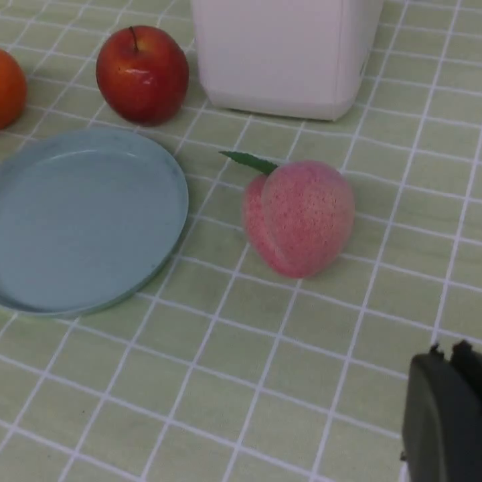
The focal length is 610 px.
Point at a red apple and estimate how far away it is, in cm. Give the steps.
Position in the image: (141, 62)
Edge pixels: (95, 70), (187, 80)
Span in the image = √((187 - 95)² + (80 - 70)²) = 93 px
True span ≈ 7.8 cm
Distance = focal length · true span / span in the image = 610 · 7.8 / 93 = 51.2 cm
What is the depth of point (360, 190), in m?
0.479
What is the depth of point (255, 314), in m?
0.428
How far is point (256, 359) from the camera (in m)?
0.409
